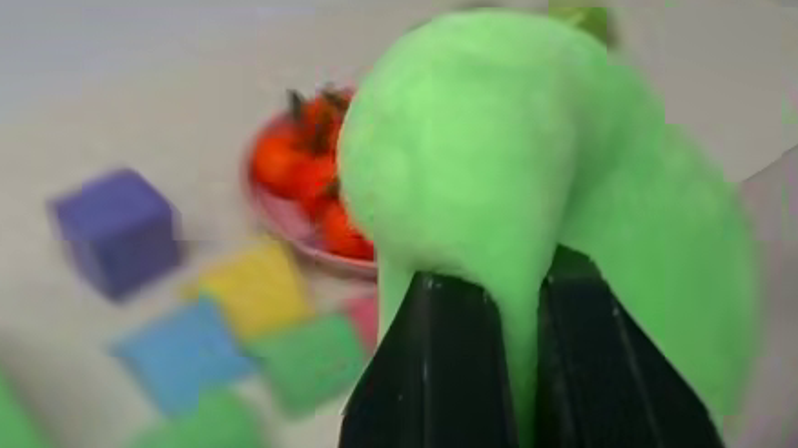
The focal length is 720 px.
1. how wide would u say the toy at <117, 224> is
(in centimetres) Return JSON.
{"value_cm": 5.8}
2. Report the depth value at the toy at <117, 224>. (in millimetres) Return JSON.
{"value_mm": 369}
